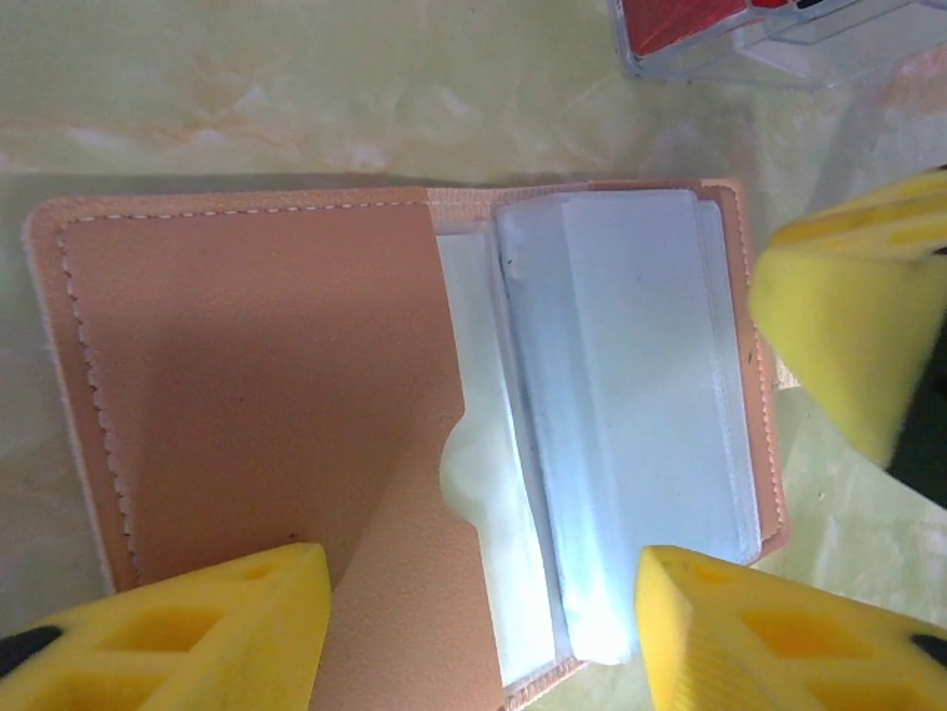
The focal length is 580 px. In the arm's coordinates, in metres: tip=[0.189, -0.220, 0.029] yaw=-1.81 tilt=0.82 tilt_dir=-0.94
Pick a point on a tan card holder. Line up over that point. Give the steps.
Tan card holder: at (255, 351)
Where the gripper would land: (436, 522)
Error right in the image ~ -0.034 m
Error up in the image ~ 0.029 m
Image right, in the arm's axes = (cos(yaw), sin(yaw)) = (cos(-1.81), sin(-1.81)) = (-0.237, -0.972)
Image up, in the arm's axes = (-sin(yaw), cos(yaw)) = (0.972, -0.237)
Move = error right * image right + error up * image up = -0.034 * (-0.237, -0.972) + 0.029 * (0.972, -0.237) = (0.036, 0.026) m
Goal = tip + move = (0.189, -0.220) + (0.036, 0.026) = (0.225, -0.194) m
Distance to move = sqrt(0.036**2 + 0.026**2) = 0.044 m
Lined up before the move (within 0.02 m)? 0.044 >= 0.02, so no
